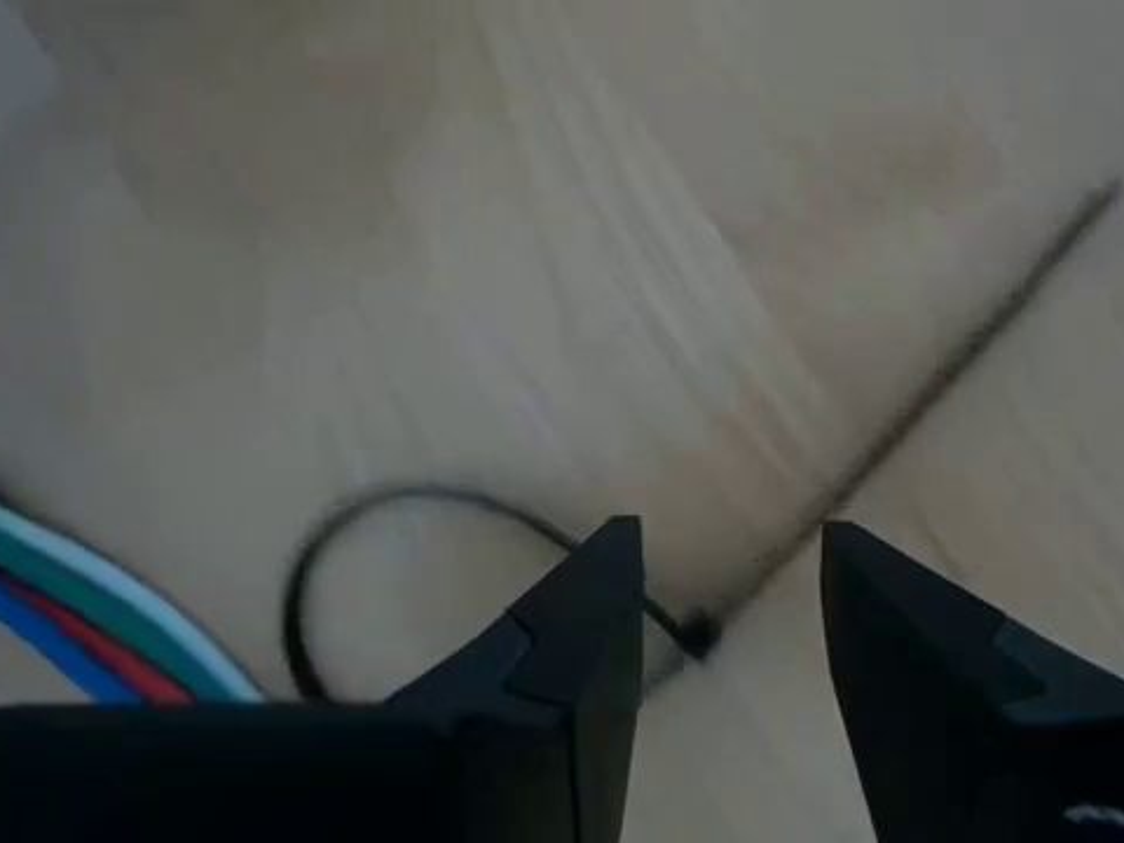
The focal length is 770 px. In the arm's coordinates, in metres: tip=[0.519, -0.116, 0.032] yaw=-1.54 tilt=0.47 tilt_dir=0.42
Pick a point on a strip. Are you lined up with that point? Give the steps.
Strip: at (703, 631)
Going straight down, the gripper lands at: (733, 540)
Offset right in the picture: about -0.006 m
Offset up in the picture: about -0.017 m
Picture right, in the arm's axes = (cos(yaw), sin(yaw)) = (cos(-1.54), sin(-1.54)) = (0.031, -1.000)
Picture up, in the arm's axes = (-sin(yaw), cos(yaw)) = (1.000, 0.031)
Move = offset right * picture right + offset up * picture up = -0.006 * (0.031, -1.000) + (-0.017) * (1.000, 0.031) = (-0.017, 0.005) m
Goal = tip + move = (0.519, -0.116) + (-0.017, 0.005) = (0.502, -0.111) m
Length of the move = sqrt((-0.017)^2 + 0.005^2) = 0.018 m
Lined up (within 0.02 m)? 0.018 < 0.02, so yes
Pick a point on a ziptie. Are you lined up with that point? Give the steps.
Ziptie: at (982, 340)
Going straight down, the gripper lands at: (733, 540)
Offset right in the picture: about 0.042 m
Offset up in the picture: about 0.034 m
Picture right, in the arm's axes = (cos(yaw), sin(yaw)) = (cos(-1.54), sin(-1.54)) = (0.031, -1.000)
Picture up, in the arm's axes = (-sin(yaw), cos(yaw)) = (1.000, 0.031)
Move = offset right * picture right + offset up * picture up = 0.042 * (0.031, -1.000) + 0.034 * (1.000, 0.031) = (0.035, -0.041) m
Goal = tip + move = (0.519, -0.116) + (0.035, -0.041) = (0.554, -0.157) m
Length of the move = sqrt(0.035^2 + (-0.041)^2) = 0.054 m
Lined up (within 0.02 m)? 0.054 >= 0.02, so no
